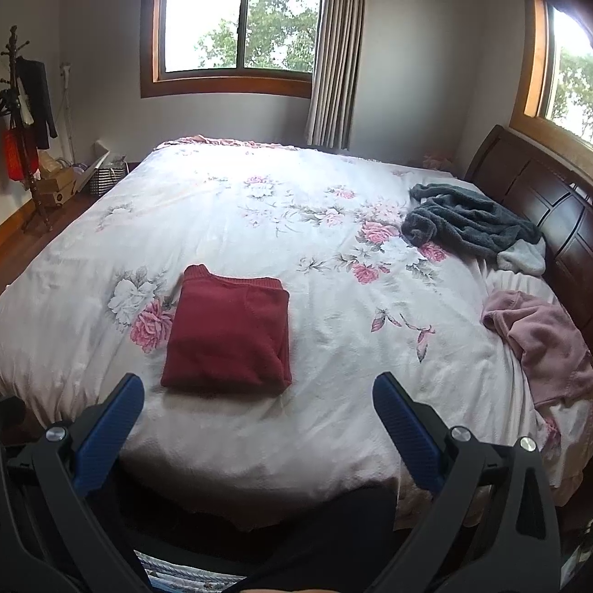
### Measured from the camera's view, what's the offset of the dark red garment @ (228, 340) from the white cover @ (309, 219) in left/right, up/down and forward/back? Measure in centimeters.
23.9 cm to the left, 37.1 cm down and 44.6 cm back

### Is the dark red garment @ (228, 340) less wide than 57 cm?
yes

